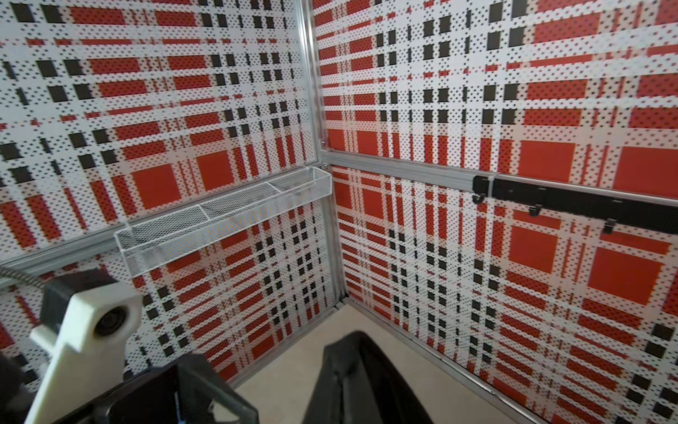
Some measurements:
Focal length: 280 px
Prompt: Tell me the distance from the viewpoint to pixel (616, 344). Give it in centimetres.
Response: It's about 43.8 cm away.

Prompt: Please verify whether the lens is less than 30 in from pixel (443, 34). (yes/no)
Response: Yes

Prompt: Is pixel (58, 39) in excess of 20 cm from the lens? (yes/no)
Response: Yes

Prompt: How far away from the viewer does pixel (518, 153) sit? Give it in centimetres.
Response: 43.7 cm or so.

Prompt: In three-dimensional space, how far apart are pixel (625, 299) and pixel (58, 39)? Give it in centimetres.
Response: About 92.8 cm apart.

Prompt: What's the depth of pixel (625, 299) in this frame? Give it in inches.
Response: Looks like 16.0 in.

